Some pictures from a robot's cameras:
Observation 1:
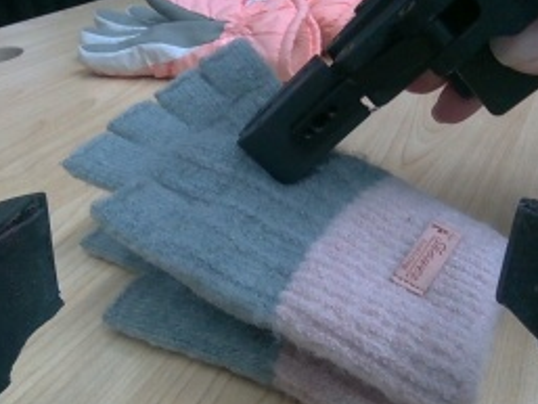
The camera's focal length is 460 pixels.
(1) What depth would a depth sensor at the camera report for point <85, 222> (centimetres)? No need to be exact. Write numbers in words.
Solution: twenty-one centimetres
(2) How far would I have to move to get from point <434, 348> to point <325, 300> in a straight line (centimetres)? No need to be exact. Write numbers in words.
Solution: three centimetres
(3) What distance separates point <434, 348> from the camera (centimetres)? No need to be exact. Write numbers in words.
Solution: thirteen centimetres
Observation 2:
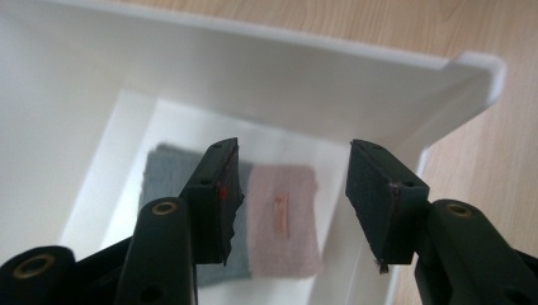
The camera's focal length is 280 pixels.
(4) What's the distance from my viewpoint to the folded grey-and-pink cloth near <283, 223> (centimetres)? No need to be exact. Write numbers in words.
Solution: twenty-two centimetres
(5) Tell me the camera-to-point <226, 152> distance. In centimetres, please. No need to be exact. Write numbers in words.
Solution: ten centimetres
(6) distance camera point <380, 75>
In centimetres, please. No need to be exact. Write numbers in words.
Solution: thirteen centimetres
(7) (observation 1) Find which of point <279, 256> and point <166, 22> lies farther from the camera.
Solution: point <166, 22>
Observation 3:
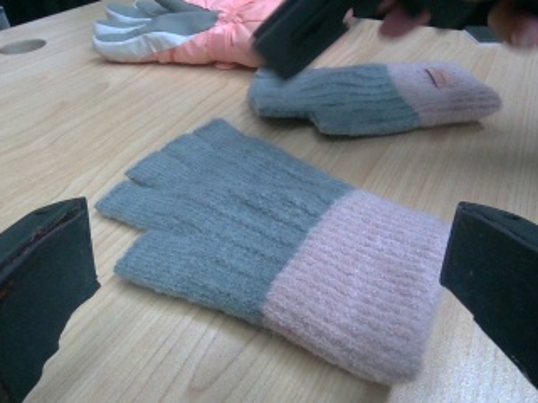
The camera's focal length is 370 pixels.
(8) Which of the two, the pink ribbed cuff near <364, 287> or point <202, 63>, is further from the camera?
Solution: point <202, 63>
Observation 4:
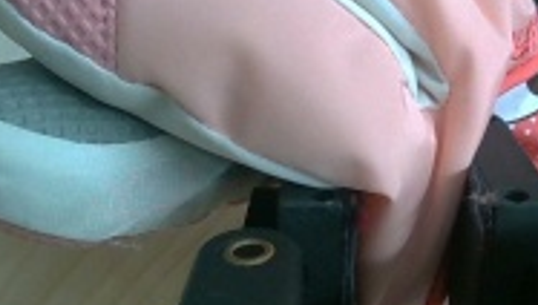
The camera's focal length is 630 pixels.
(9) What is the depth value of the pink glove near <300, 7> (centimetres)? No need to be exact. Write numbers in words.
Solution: seven centimetres
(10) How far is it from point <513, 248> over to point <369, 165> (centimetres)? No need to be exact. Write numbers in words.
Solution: two centimetres
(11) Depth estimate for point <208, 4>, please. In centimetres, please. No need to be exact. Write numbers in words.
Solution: seven centimetres
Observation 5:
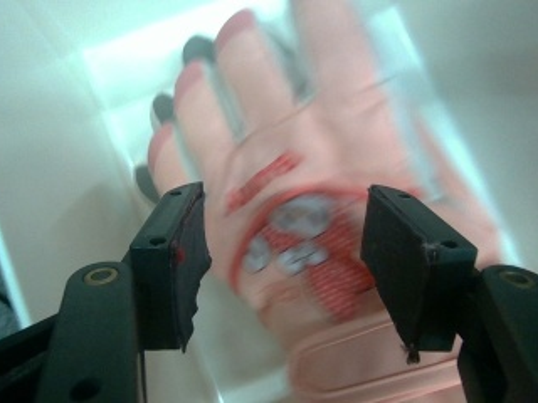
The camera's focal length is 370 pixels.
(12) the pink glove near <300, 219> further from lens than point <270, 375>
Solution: no
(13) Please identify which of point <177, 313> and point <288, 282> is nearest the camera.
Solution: point <177, 313>
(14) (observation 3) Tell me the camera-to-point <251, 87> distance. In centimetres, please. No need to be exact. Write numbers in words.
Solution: twenty-seven centimetres
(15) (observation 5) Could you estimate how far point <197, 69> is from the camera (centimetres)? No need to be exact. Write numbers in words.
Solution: sixteen centimetres
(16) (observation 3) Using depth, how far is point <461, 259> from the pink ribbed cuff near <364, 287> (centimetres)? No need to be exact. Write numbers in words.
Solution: five centimetres
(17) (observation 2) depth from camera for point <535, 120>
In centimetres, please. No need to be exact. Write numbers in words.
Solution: twenty-two centimetres
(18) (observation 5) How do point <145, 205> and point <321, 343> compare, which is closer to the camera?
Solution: point <321, 343>
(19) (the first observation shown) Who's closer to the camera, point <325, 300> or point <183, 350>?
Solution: point <325, 300>
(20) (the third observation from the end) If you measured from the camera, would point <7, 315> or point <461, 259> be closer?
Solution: point <7, 315>
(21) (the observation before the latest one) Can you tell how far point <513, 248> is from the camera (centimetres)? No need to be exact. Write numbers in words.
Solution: seven centimetres
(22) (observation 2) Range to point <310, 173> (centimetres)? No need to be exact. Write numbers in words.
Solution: twenty-four centimetres
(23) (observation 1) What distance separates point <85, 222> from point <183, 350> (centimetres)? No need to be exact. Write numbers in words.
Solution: nine centimetres
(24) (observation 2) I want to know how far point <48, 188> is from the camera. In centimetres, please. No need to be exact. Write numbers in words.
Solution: twenty-four centimetres
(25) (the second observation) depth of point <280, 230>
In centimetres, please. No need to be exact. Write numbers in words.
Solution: twenty-two centimetres
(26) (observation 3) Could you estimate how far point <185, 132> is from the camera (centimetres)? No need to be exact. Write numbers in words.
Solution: twenty-four centimetres
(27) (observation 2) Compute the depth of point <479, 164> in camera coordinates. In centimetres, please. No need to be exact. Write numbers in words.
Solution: twenty-two centimetres
